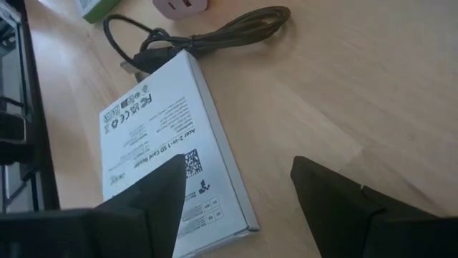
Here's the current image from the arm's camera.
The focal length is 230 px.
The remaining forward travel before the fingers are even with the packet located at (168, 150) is 2cm.
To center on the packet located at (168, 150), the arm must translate left.
